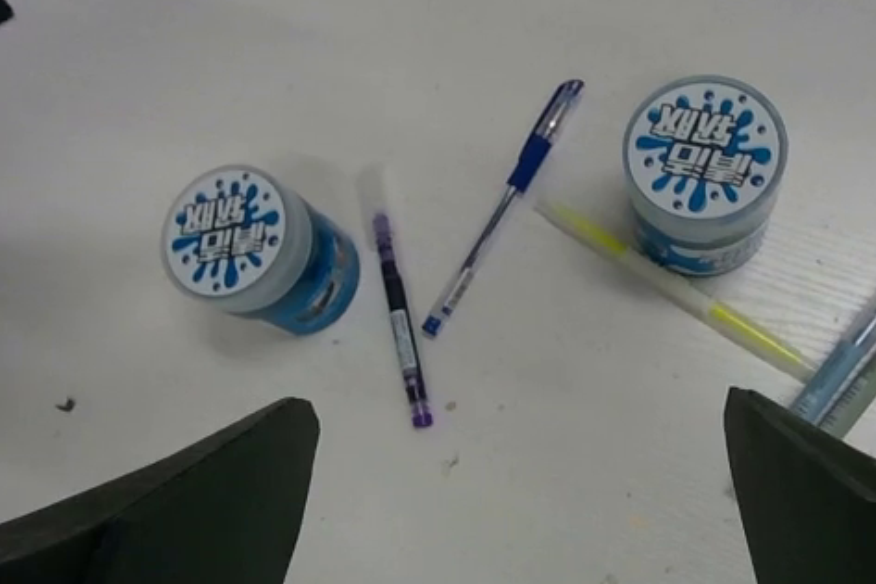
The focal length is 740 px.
how far to the blue pen seen at <567, 95> from the fingertips
Answer:
26.1 centimeters.
